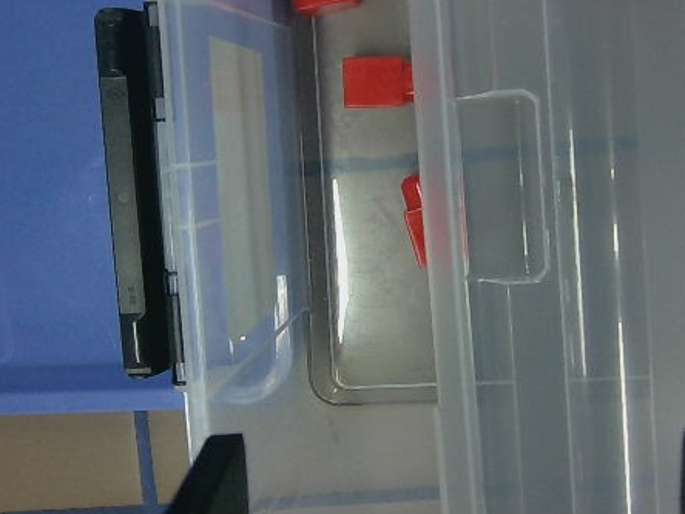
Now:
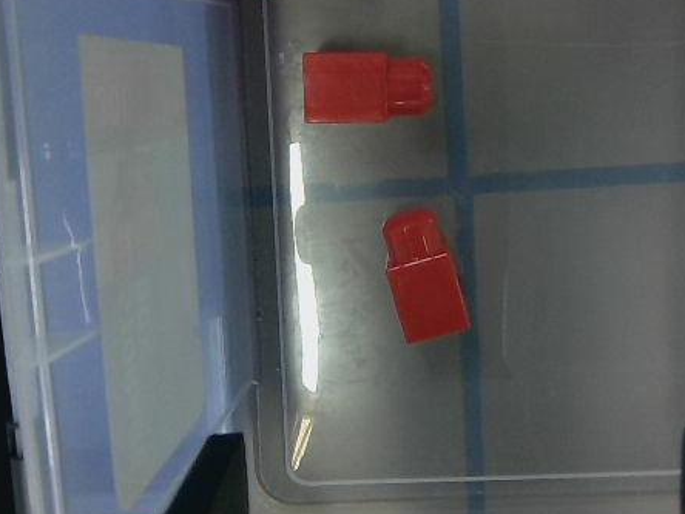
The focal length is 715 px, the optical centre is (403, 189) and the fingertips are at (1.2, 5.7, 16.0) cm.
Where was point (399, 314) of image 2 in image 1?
[414, 246]
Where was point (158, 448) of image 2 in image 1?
[249, 317]
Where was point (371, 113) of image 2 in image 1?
[392, 100]
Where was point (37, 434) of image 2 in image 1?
[186, 278]
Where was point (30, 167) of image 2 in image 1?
[187, 111]
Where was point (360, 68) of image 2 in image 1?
[383, 68]
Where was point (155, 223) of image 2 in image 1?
[247, 165]
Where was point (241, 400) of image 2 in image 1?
[299, 318]
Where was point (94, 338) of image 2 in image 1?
[218, 224]
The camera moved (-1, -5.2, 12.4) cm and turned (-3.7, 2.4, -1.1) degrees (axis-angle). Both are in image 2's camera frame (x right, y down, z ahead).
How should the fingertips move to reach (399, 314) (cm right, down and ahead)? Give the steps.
Match in image 1: (414, 246)
Lens distortion: small
With the camera's turn undone = (414, 246) rotated by (3.7, -2.4, 1.1) degrees = (383, 200)
Shift in y = 200 - 314 = -114 px
Pixels from centre = 200 - 189 = 11 px
Depth = (focal length * move down - pixels from centre * move ahead) / shift = (715 * (-5.2) - 11 * 12.4) / (-114) = (-3718 - 136.4) / (-114) = -3854.4 / (-114) = 33.8 cm
Right of the camera = (x - centre x) * depth / focal length = (399 - 403) * 33.8 / 715 = -0.2 cm
Down from the camera = (y - centre y) * depth / focal length = (314 - 189) * 33.8 / 715 = 5.9 cm
From the fingertips = (right, down, depth) - fingertips = (-0.2, 5.9, 33.8) - (1.2, 5.7, 16.0) = (-1.4, 0.2, 17.8) cm
Between the fingers? no
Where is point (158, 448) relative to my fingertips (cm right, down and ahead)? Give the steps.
Match in image 1: (249, 317)
Lens distortion: small
With the camera's turn undone = (249, 317) rotated by (3.7, -2.4, 1.1) degrees = (217, 268)
Shift in y = 268 - 448 = -180 px
Pixels from centre = 268 - 189 = 79 px
Depth = (focal length * move down - pixels from centre * move ahead) / shift = (715 * (-5.2) - 79 * 12.4) / (-180) = (-3718 - 979.6) / (-180) = -4697.6 / (-180) = 26.1 cm
Right of the camera = (x - centre x) * depth / focal length = (158 - 403) * 26.1 / 715 = -8.9 cm
Down from the camera = (y - centre y) * depth / focal length = (448 - 189) * 26.1 / 715 = 9.5 cm
From the fingertips = (right, down, depth) - fingertips = (-8.9, 9.5, 26.1) - (1.2, 5.7, 16.0) = (-10.1, 3.8, 10.1) cm
Between the fingers? no
